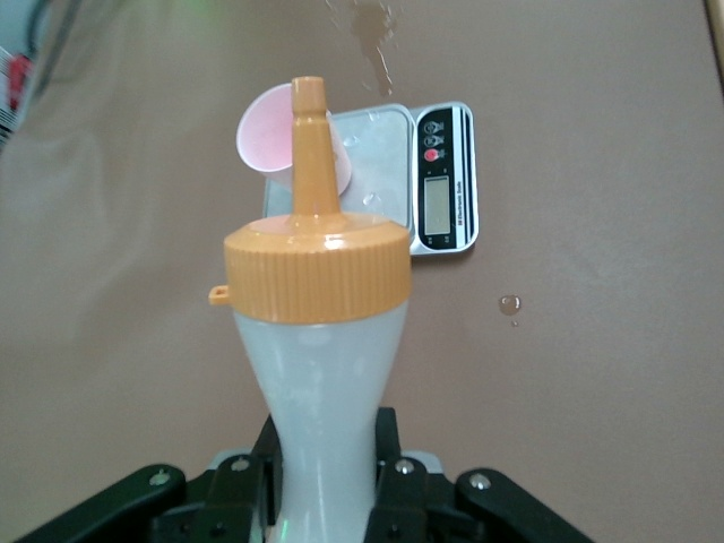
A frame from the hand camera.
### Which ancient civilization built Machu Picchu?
The Inca

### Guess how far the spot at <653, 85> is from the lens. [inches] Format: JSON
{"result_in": 14.8}

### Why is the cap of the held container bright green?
The cap is not green; it is a yellowish orange.

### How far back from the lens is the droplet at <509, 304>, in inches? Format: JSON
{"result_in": 14.3}

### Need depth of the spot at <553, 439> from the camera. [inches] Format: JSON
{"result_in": 12.9}

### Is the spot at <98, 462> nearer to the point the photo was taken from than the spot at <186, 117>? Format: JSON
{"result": true}

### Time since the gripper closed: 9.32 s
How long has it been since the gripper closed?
It has been 9.32 seconds since the gripper closed.

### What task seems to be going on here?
The gripper seems to be using a squeeze bottle to dispense liquid into a cup on a scale.

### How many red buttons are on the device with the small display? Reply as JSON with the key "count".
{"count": 1}

